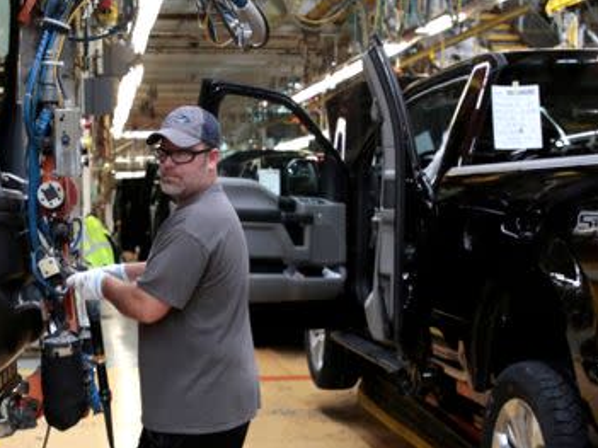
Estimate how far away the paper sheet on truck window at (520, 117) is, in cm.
411.7
